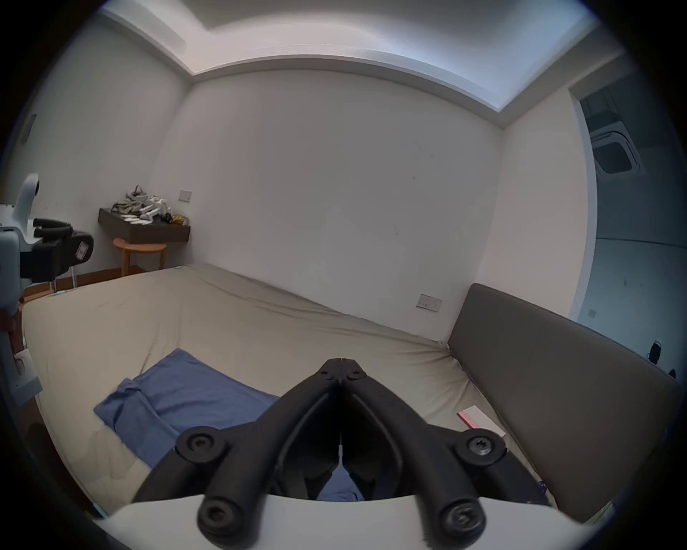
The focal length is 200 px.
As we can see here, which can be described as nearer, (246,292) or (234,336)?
(234,336)

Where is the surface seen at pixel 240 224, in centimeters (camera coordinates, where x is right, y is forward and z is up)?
(-77.4, 136.5, 37.9)

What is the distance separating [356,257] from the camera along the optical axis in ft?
4.38

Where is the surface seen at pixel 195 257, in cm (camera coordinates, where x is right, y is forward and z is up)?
(-127.3, 144.1, 15.2)

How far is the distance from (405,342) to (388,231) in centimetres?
72.1

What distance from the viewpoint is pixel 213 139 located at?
1268mm

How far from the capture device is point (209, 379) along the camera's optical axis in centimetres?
46.5

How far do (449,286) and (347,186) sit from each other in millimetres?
983

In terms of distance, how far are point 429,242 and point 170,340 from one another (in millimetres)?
1484

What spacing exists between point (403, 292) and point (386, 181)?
76.2 cm

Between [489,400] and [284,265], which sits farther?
[284,265]

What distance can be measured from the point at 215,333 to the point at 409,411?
2.750 feet

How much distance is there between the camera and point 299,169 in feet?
4.18

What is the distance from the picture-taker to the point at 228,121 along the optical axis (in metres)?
1.24

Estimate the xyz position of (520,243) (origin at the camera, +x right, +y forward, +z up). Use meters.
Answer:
(1.022, 0.875, 0.186)

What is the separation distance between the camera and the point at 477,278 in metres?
1.26

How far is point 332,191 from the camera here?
50.48 inches

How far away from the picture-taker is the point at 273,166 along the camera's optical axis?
4.207 ft

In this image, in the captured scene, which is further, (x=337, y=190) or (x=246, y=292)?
(x=337, y=190)

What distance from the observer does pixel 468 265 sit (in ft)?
4.18

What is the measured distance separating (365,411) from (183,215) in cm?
204.7
